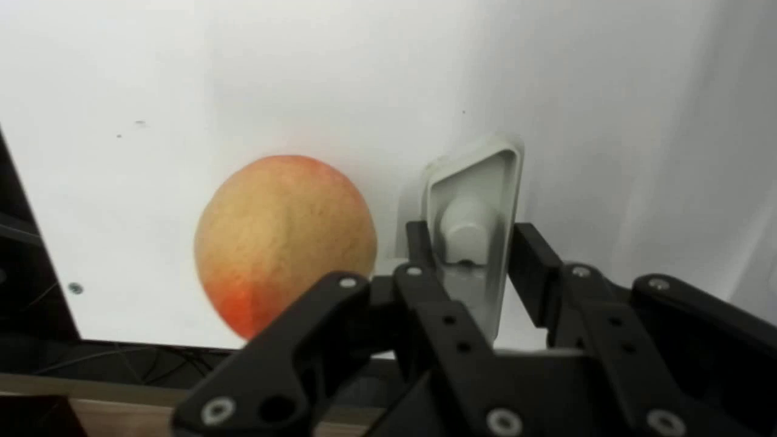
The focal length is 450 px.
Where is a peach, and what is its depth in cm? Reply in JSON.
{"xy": [284, 228], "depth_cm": 15.4}
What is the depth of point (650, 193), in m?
0.20
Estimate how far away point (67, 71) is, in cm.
19.3
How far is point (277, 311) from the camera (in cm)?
15.2
